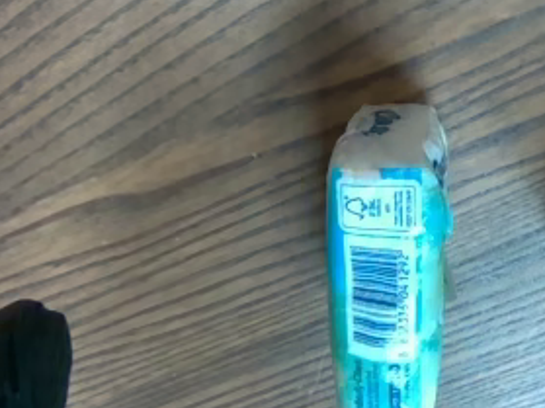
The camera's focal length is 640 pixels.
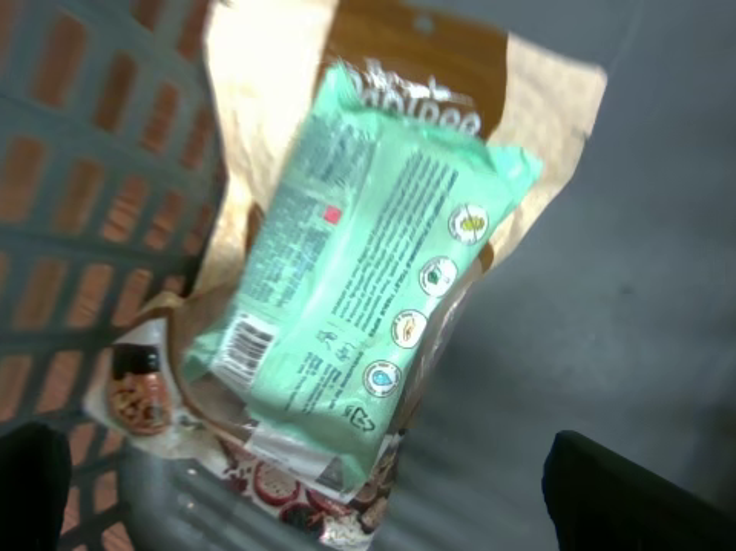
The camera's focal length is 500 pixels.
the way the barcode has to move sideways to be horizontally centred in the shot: right.
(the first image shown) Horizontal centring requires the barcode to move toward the left.
